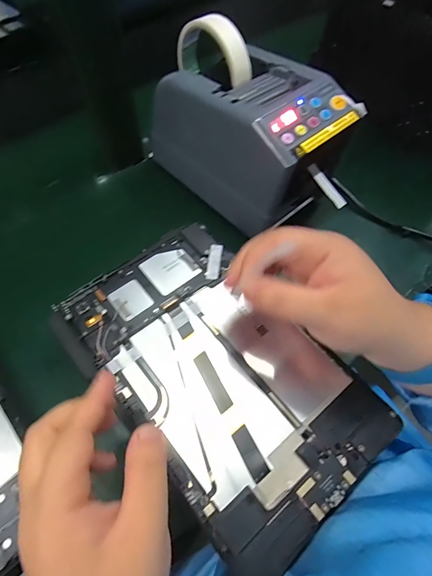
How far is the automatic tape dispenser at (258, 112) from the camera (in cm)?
35.6
